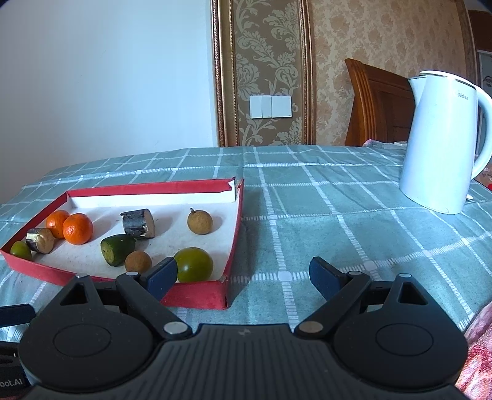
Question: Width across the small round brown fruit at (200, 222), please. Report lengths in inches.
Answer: around 1.2 inches

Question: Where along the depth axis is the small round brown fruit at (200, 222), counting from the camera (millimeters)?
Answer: around 252 millimeters

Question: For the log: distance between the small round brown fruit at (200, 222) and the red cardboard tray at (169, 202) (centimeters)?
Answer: around 9.9 centimeters

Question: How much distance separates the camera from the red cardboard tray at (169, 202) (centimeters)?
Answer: around 32.6 centimeters

